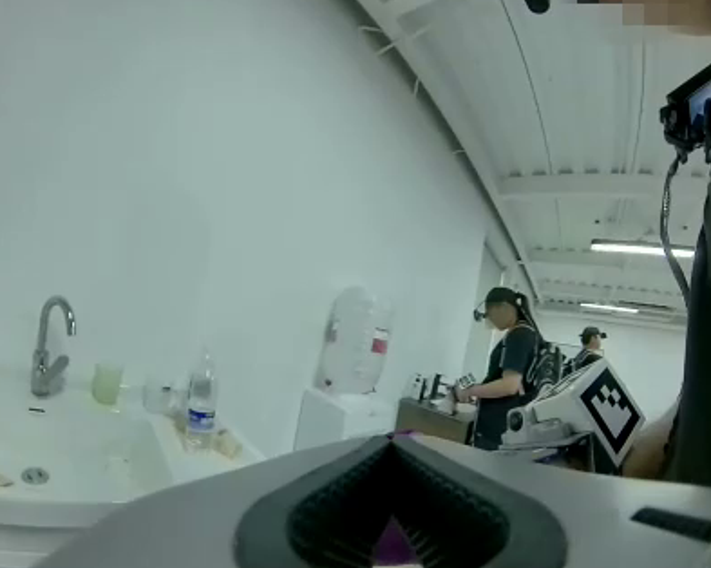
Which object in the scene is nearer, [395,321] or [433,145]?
[395,321]

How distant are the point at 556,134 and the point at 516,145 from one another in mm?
350

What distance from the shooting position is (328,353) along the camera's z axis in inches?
46.00

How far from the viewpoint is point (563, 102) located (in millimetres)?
1403

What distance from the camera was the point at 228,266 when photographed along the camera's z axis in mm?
924

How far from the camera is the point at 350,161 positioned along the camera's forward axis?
1.30m

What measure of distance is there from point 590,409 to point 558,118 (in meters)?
2.33

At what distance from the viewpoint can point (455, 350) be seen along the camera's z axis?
87.49 inches

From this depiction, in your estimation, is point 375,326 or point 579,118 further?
point 579,118

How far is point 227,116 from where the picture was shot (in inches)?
34.44

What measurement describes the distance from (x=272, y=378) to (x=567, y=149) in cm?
264.2

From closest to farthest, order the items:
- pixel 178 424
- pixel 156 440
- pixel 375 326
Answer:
pixel 156 440, pixel 178 424, pixel 375 326

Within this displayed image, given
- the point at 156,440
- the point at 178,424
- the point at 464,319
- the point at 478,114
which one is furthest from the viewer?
the point at 464,319

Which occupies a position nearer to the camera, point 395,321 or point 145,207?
point 145,207

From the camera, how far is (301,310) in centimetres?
113.8

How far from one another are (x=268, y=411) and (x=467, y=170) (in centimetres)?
242.4

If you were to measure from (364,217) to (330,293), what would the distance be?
43.9 cm

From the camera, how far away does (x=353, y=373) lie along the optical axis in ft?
3.58

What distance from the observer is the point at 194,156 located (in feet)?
2.68

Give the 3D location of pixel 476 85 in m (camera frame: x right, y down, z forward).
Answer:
(0.806, -1.414, 1.590)

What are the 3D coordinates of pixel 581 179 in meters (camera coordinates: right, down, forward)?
(1.945, -0.964, 1.866)

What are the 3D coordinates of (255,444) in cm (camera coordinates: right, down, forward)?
(-41.5, 63.6, 97.8)

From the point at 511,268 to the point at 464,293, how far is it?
5.970 ft
